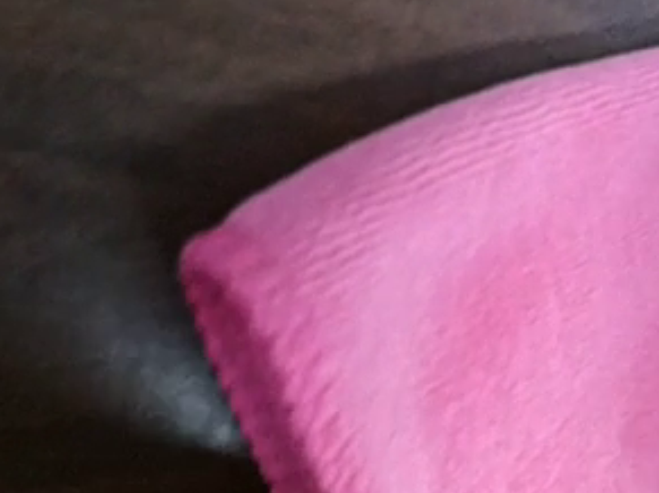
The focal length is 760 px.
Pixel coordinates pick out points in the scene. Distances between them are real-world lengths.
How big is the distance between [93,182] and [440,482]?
0.201ft

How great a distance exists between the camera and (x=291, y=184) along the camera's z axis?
0.084 m

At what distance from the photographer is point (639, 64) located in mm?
113

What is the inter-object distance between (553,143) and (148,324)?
0.195 feet

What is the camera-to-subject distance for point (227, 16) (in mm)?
84

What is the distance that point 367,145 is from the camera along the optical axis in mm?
89

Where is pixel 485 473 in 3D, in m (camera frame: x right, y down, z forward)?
(0.023, 0.033, 0.106)

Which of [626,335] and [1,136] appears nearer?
[1,136]

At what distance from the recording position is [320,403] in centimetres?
8.2

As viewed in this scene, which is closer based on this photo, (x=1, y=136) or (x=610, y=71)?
(x=1, y=136)

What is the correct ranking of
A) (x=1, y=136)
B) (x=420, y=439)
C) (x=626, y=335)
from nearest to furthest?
(x=1, y=136), (x=420, y=439), (x=626, y=335)

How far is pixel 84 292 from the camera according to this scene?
8.1 centimetres

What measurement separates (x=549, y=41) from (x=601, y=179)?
0.87 inches

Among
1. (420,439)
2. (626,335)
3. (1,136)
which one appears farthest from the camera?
(626,335)

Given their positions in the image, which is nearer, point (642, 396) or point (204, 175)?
point (204, 175)

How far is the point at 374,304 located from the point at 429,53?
3.5 cm

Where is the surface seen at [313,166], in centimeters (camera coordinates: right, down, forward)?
(-0.2, -0.9, 8.6)

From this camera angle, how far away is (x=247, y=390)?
84mm

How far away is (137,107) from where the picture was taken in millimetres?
81

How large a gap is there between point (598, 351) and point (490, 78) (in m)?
0.047

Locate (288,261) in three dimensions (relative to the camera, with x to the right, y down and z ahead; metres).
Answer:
(-0.004, 0.002, 0.079)

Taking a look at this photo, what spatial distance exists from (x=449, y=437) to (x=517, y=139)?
4.1cm

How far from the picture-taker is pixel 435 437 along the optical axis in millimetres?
99
